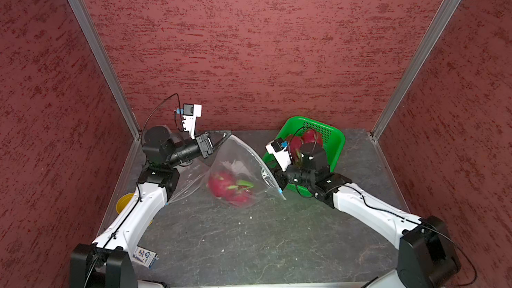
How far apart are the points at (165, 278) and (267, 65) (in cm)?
84.4
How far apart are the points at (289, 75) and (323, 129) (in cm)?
30.2
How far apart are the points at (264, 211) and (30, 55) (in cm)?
85.0
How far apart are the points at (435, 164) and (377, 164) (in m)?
0.249
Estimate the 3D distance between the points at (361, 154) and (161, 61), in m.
0.955
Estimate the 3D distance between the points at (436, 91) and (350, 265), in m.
0.683
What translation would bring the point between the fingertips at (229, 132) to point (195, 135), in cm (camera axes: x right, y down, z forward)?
-8.6, 1.1, -5.6
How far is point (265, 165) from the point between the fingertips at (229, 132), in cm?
13.9
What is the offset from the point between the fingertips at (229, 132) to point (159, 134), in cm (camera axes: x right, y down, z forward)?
-15.6, 1.5, -12.1
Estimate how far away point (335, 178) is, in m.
0.642
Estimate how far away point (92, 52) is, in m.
0.916
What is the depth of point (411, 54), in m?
0.960
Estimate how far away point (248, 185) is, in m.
0.821
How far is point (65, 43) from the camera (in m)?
0.779
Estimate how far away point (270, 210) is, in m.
0.975
